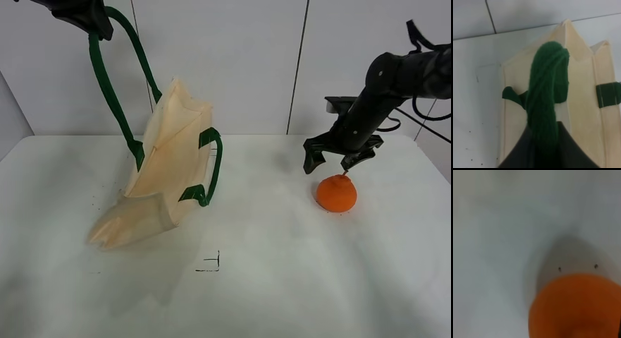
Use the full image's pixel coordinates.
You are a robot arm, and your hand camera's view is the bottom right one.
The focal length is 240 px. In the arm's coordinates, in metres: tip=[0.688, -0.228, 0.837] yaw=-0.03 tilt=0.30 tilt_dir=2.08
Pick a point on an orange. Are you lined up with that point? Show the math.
Orange: at (582, 317)
Going straight down, the gripper lands at: (541, 281)
Error right in the image ≈ 0.032 m
Error up in the image ≈ -0.016 m
Image right, in the arm's axes = (cos(yaw), sin(yaw)) = (cos(-0.03), sin(-0.03)) = (1.000, -0.030)
Image up, in the arm's axes = (-sin(yaw), cos(yaw)) = (0.030, 1.000)
Move = error right × image right + error up × image up = 0.032 × (1.000, -0.030) + (-0.016) × (0.030, 1.000) = (0.032, -0.017) m
New position = tip + move = (0.688, -0.228) + (0.032, -0.017) = (0.720, -0.245) m
Length of the move = √(0.032² + (-0.017)²) = 0.036 m
Lined up (within 0.02 m)? 0.036 ≥ 0.02, so no
